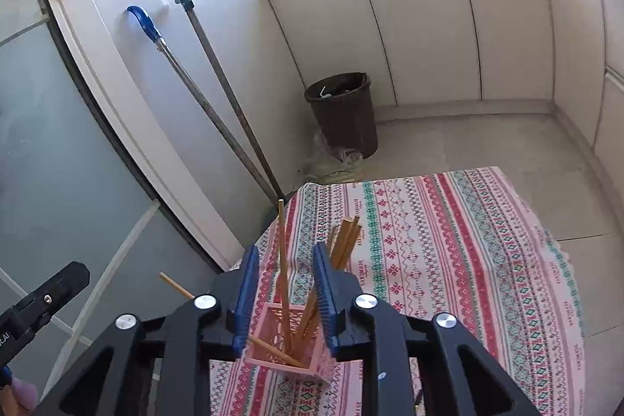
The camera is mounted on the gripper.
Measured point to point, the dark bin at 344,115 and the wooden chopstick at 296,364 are 82.5 cm apart.
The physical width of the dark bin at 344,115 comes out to 21.9 cm.
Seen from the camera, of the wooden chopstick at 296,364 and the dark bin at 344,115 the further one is the dark bin.
